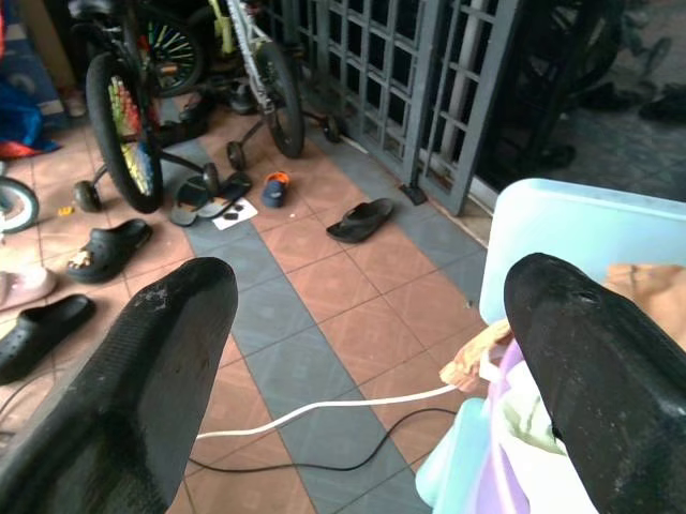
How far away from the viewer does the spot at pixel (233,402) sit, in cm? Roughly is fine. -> Approx. 92 centimeters.
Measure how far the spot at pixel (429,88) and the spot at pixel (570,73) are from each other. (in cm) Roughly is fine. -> Approx. 37 centimeters.
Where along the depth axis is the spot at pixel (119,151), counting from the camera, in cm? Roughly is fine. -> Approx. 107 centimeters.
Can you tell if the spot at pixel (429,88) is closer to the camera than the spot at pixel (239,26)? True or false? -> True.
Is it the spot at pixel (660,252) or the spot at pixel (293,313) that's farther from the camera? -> The spot at pixel (293,313).
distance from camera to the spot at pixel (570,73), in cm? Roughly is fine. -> Approx. 112 centimeters.
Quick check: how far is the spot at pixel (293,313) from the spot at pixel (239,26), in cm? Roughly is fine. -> Approx. 102 centimeters.
